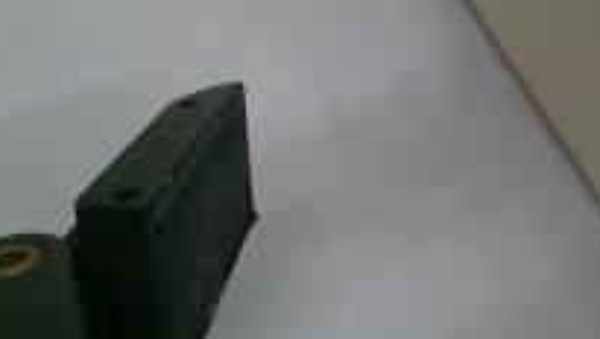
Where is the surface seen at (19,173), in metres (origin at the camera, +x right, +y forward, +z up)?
(-0.055, 0.137, 0.000)

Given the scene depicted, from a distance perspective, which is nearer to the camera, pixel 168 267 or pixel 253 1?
pixel 168 267

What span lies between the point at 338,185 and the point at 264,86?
0.030 meters

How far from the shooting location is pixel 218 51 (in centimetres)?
15.4

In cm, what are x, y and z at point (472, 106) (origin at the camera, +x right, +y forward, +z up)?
(4.5, 16.0, 1.6)

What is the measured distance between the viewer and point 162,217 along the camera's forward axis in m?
0.074

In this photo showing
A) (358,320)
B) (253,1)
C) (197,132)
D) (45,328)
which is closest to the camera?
(45,328)

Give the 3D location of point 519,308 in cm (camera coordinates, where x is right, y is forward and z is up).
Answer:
(5.1, 14.4, -3.2)

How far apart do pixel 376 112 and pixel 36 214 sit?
7.6 centimetres

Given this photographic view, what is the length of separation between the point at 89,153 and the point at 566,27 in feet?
0.358

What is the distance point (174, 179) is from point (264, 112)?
0.075 meters

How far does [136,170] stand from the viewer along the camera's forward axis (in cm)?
8.0

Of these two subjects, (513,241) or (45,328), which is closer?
(45,328)

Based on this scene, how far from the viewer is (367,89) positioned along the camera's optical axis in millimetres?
157

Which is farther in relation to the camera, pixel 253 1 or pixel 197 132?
pixel 253 1

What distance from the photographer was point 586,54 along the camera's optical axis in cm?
13.7

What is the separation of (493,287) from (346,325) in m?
0.036

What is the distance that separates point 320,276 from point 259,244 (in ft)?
0.049

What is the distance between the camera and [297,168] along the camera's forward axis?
0.147 metres

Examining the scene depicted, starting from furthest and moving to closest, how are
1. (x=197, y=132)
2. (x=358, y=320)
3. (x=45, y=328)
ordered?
(x=358, y=320) > (x=197, y=132) > (x=45, y=328)

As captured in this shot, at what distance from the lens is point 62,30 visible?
0.491 feet

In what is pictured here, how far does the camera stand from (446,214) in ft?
0.488

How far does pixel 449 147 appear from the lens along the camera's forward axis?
0.508ft
